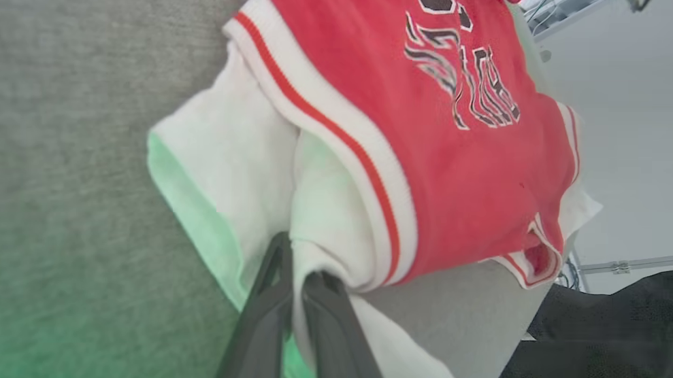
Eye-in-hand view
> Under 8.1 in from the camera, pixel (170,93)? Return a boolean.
true
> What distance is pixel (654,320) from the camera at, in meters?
0.633 m
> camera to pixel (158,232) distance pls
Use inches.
3.2 in
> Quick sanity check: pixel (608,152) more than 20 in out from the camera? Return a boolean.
true
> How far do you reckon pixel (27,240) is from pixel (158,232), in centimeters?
2.7 cm
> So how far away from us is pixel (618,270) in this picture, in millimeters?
1192 mm
